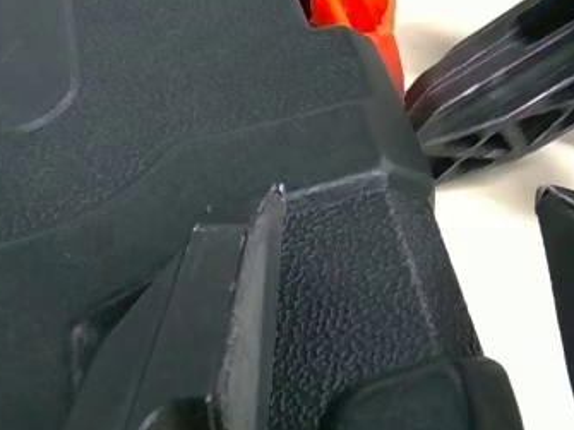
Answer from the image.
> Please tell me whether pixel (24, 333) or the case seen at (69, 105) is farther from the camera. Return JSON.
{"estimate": "case seen at (69, 105)"}
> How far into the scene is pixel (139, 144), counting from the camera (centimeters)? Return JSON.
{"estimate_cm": 12.0}
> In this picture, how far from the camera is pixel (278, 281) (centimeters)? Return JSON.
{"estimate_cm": 10.5}
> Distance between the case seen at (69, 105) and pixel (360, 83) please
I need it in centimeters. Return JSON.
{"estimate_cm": 5.3}
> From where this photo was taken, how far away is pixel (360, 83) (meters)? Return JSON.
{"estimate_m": 0.126}
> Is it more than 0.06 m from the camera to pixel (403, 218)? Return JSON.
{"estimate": true}
